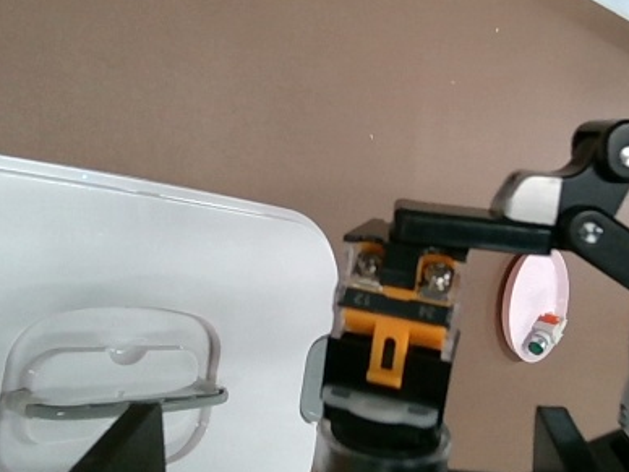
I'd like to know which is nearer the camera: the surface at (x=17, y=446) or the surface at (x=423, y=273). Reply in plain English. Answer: Looking at the surface at (x=17, y=446) and the surface at (x=423, y=273), what sits nearer the lens is the surface at (x=423, y=273).
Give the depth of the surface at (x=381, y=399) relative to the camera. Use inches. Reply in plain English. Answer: In this image, the depth of the surface at (x=381, y=399) is roughly 5.9in.
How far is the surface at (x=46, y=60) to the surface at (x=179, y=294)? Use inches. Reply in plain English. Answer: In the real scene, the surface at (x=46, y=60) and the surface at (x=179, y=294) are separated by 8.4in, point to point.
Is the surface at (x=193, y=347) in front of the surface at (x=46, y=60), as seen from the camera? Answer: Yep
